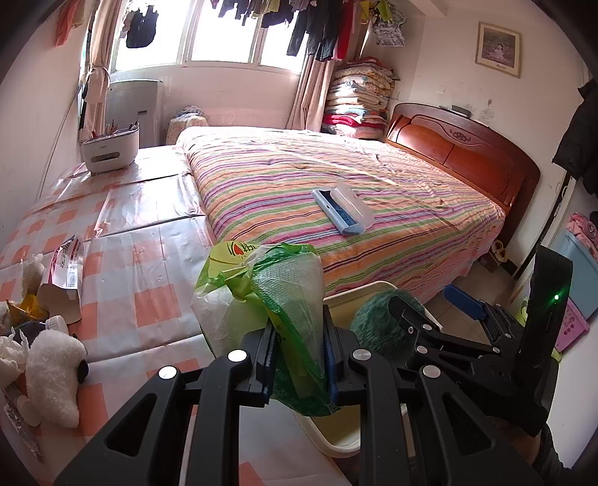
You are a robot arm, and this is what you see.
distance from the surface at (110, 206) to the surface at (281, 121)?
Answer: 270.4 cm
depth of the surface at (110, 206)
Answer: 36.9 cm
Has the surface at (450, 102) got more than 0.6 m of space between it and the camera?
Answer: yes
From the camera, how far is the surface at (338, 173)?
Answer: 74.1 cm
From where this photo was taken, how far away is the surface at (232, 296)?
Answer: 10.9 cm
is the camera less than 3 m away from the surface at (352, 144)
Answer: yes
